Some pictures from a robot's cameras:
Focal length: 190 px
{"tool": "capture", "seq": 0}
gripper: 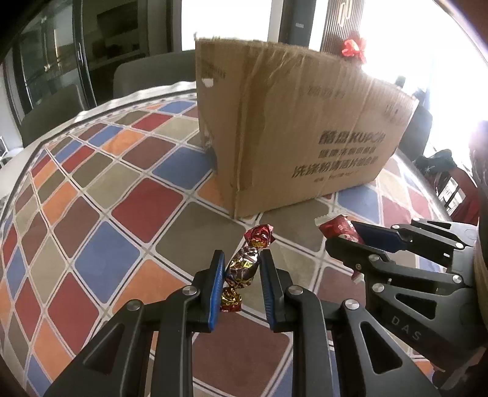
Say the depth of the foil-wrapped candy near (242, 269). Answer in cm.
~10.8 cm.
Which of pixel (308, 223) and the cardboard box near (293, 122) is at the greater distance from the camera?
Pixel (308, 223).
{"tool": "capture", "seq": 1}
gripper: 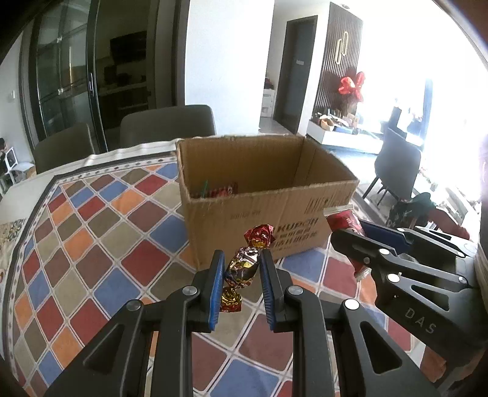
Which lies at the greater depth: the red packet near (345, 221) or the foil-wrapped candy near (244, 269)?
The red packet.
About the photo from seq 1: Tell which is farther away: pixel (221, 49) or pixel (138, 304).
Pixel (221, 49).
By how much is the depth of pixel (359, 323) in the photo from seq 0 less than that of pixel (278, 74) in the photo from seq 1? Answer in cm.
276.2 cm.
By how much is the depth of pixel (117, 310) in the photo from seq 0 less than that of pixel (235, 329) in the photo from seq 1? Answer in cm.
9.2 cm.
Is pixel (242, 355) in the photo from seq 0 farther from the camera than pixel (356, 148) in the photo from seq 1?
Nope.
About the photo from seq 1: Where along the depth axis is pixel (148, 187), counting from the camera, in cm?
~41.1 cm.
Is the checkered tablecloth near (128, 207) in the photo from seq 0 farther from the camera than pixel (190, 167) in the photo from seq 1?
Nope.
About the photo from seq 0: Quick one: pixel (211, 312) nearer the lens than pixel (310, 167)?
Yep.
